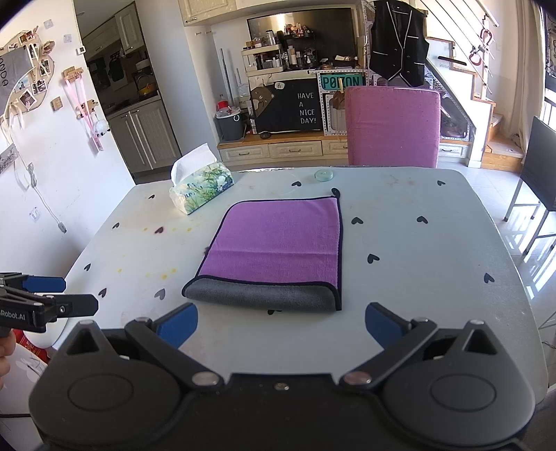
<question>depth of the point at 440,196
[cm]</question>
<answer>58</answer>
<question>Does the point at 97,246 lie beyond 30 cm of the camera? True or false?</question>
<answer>true</answer>
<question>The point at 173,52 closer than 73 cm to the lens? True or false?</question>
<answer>false</answer>
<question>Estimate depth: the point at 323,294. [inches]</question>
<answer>17</answer>
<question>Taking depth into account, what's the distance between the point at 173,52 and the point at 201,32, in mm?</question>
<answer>357</answer>
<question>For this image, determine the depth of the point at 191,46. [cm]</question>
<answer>163</answer>
